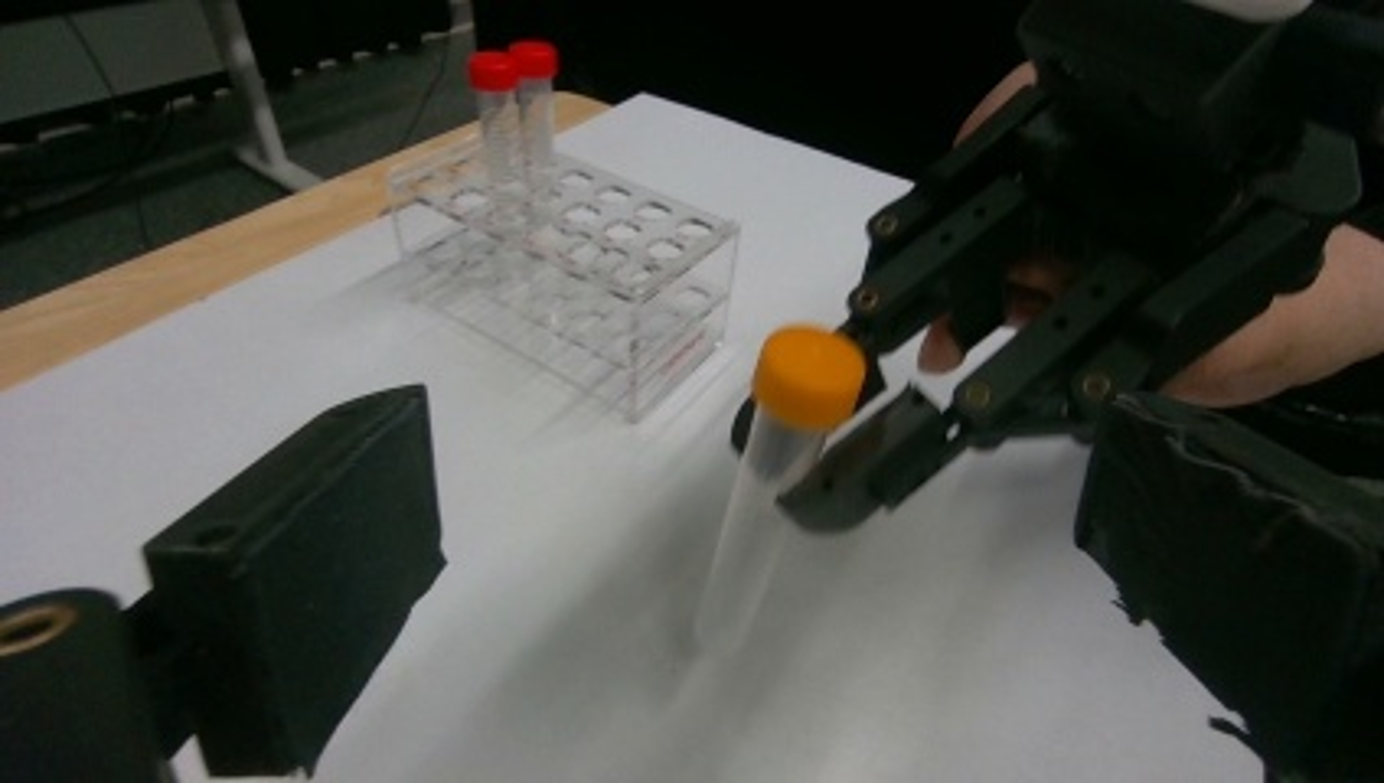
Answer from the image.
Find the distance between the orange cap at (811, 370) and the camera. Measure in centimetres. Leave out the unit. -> 13.8
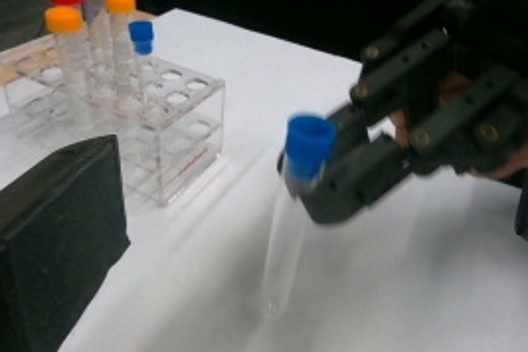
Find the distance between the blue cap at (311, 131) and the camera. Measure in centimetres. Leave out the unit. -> 14.9
